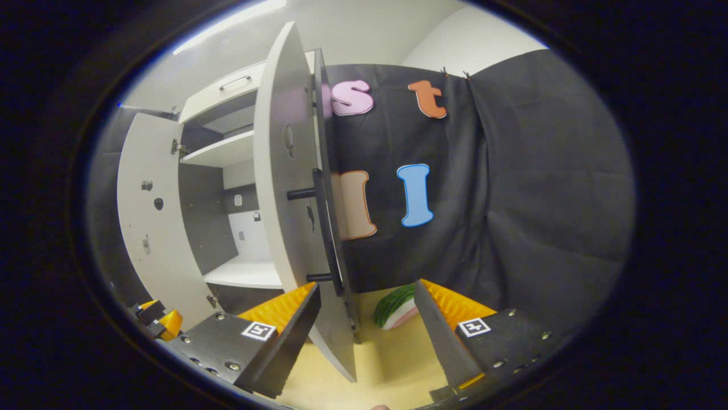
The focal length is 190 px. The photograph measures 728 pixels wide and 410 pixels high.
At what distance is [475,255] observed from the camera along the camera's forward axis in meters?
0.806

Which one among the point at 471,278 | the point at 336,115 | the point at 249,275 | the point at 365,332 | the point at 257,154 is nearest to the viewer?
the point at 257,154

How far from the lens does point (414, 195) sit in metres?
0.741

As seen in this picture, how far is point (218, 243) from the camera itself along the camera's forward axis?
522 millimetres

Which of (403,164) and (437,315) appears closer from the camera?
(437,315)

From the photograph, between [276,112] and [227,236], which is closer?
[276,112]

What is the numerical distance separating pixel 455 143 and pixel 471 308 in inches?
33.24

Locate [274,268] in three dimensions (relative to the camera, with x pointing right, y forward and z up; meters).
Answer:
(-0.280, 0.491, -0.208)

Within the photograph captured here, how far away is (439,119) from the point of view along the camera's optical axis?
2.313ft

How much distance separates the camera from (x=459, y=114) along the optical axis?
0.702m

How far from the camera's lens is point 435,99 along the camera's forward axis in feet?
2.259

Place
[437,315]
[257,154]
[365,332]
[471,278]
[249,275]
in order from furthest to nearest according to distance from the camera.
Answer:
[471,278], [365,332], [249,275], [257,154], [437,315]

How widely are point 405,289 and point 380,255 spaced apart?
21.9 cm

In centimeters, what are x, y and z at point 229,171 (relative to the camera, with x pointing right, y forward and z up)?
(-57.0, 59.4, 18.4)

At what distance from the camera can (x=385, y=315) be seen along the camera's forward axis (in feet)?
1.764

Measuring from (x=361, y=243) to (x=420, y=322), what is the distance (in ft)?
1.489

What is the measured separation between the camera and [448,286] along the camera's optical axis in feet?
2.701

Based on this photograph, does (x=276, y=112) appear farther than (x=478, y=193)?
No

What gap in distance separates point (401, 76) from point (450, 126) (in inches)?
15.21

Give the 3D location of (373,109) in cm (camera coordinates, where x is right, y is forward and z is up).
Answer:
(3.7, 67.8, 49.5)

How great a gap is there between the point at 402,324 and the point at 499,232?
2.162 ft

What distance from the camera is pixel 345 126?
0.682 m

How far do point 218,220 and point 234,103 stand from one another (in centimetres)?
49.4
